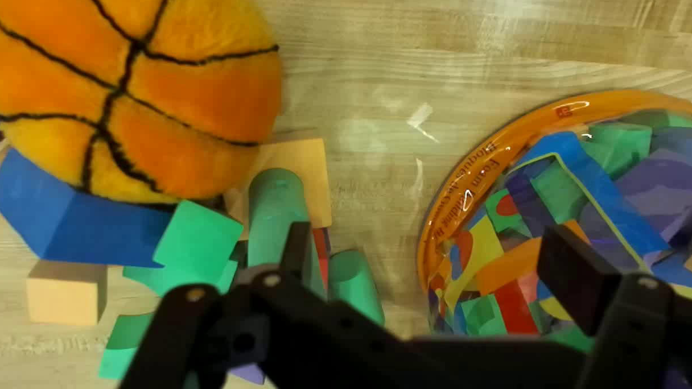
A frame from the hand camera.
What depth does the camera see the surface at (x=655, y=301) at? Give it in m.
around 0.106 m

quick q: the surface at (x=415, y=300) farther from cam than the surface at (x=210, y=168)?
yep

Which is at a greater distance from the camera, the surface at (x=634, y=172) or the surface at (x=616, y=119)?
the surface at (x=616, y=119)

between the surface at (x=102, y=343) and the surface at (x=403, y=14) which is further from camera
the surface at (x=102, y=343)

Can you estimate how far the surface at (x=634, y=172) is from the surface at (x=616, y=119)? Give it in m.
around 0.062 m

